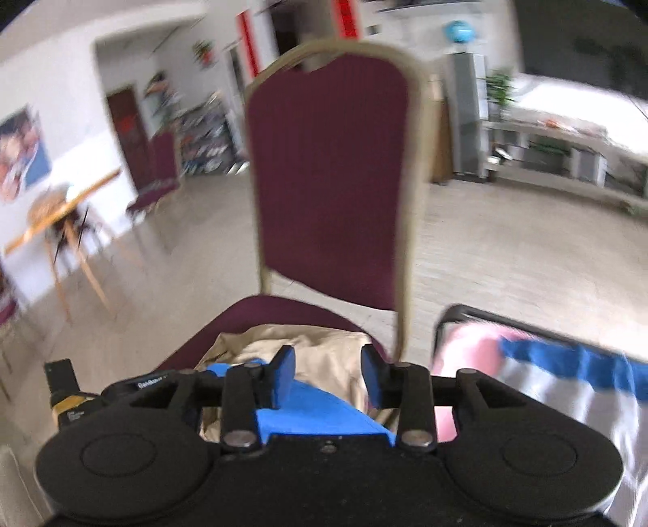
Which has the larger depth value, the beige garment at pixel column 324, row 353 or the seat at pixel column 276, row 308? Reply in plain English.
Between the beige garment at pixel column 324, row 353 and the seat at pixel column 276, row 308, the more distant from the lens is the seat.
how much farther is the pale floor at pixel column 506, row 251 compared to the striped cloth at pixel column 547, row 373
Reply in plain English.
The extra depth of the pale floor at pixel column 506, row 251 over the striped cloth at pixel column 547, row 373 is 0.92 m.
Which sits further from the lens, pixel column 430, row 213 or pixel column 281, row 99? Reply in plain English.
Checking pixel column 281, row 99 against pixel column 430, row 213, the farther from the camera turns out to be pixel column 430, row 213.
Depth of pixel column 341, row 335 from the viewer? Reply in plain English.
Pixel column 341, row 335 sits 0.49 m from the camera.
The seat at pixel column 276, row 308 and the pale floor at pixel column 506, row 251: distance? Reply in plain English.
The seat at pixel column 276, row 308 and the pale floor at pixel column 506, row 251 are 1.25 m apart.
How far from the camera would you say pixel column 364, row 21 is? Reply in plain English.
Pixel column 364, row 21 appears at a camera distance of 1.83 m.
